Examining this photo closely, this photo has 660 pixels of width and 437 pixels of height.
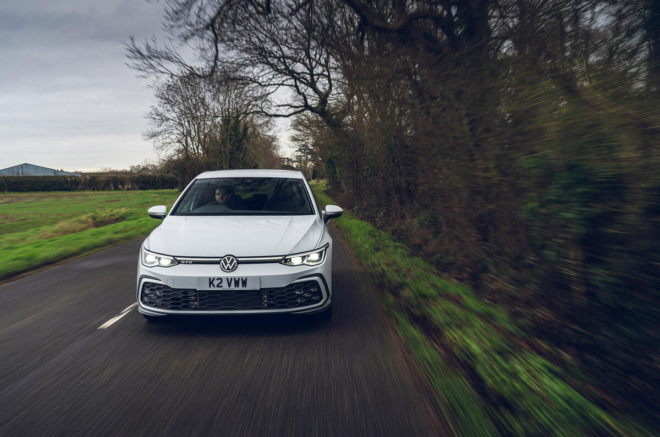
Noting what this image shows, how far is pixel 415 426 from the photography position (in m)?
2.42

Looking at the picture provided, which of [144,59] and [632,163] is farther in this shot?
[144,59]

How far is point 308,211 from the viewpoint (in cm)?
512

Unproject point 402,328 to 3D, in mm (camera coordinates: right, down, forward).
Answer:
(730, 1111, 4141)

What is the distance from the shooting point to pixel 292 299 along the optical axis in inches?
150

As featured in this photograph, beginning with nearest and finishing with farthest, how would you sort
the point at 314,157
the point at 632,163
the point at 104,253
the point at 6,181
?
the point at 632,163
the point at 104,253
the point at 314,157
the point at 6,181

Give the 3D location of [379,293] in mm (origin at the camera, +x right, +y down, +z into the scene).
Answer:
(674, 1031, 5613)

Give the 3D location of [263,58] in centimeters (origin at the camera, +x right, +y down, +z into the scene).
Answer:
(-224, -540, 1384)

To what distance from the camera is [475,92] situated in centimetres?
534

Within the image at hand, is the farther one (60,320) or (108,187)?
(108,187)

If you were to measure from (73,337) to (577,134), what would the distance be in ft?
15.6

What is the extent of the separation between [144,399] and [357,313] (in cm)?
246

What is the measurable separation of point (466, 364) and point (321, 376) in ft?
3.61

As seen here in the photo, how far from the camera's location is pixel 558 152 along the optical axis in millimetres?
3264

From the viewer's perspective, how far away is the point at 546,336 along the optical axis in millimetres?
3686

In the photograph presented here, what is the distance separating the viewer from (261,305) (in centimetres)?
372

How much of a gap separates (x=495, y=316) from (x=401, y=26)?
592 centimetres

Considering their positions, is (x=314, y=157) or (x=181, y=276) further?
(x=314, y=157)

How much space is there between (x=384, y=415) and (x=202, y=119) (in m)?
28.3

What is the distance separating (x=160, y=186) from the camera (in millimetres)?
57562

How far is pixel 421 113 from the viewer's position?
7.40 metres

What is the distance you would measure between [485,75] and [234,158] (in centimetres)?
2674

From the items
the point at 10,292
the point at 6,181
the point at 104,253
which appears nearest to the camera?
the point at 10,292
